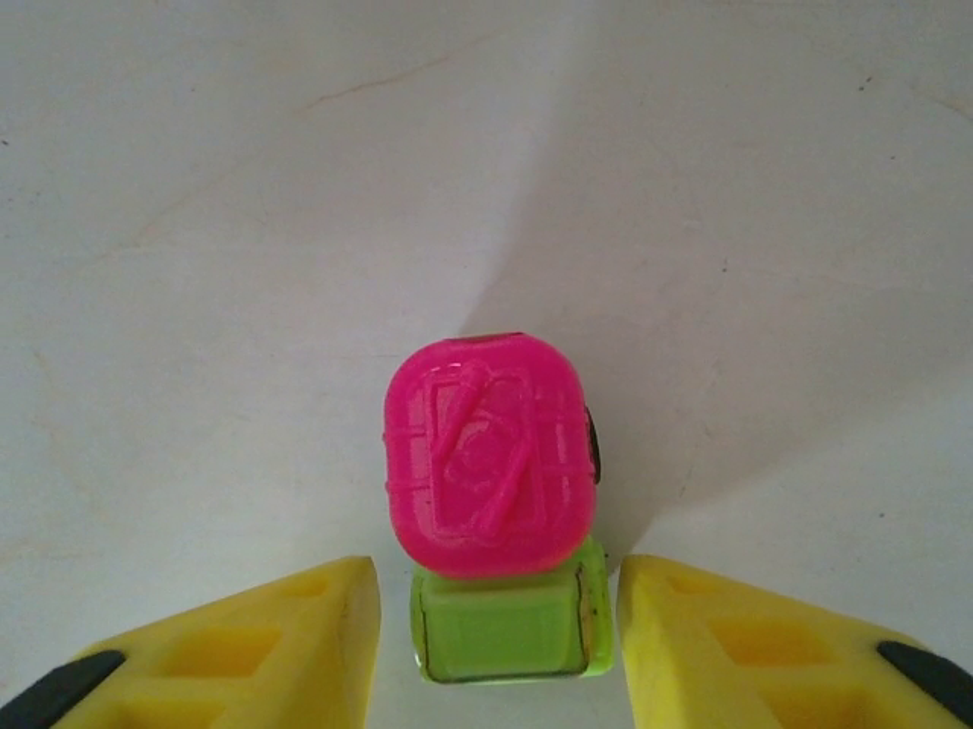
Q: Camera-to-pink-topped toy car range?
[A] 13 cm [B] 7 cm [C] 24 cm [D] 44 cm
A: [B]
